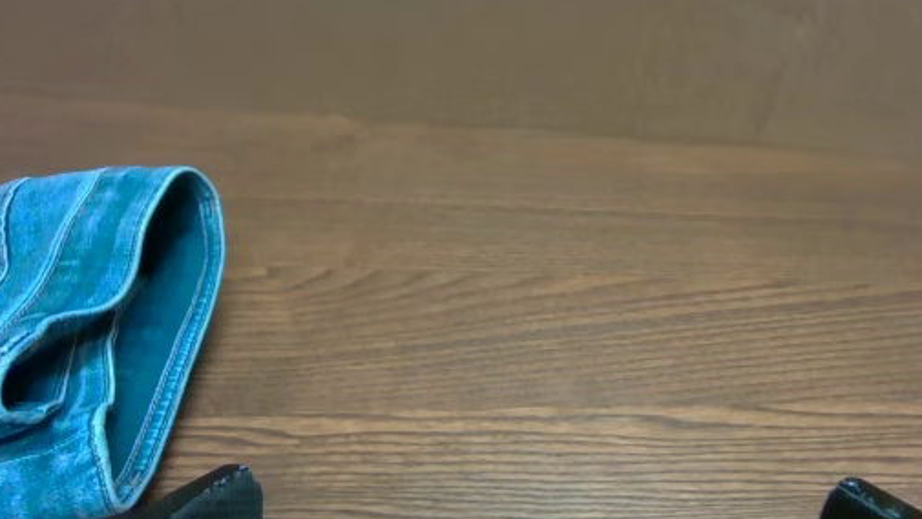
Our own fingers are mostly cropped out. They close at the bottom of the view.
Could you tell me how far to the left or right the garment @ [92, 245] is from the fingers? I need it in centimeters. Reply in plain English. -> The TCP must translate sideways to align with the garment @ [92, 245], by 19.9 cm to the left.
Tell me the distance between the camera and the garment @ [92, 245]. I need it in centimeters. Reply in plain English. -> From the viewpoint of this photo, the garment @ [92, 245] is 25.8 cm away.
